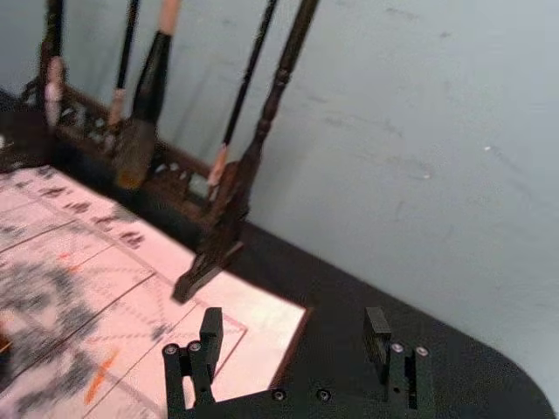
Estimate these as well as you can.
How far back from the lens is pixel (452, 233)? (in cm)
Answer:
38.3 cm
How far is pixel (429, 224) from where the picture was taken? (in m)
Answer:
0.388 m
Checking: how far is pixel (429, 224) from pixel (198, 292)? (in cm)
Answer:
26.2 cm
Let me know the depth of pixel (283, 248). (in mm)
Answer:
425 mm
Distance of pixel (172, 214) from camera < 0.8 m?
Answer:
yes
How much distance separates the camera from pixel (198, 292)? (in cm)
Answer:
31.6 cm
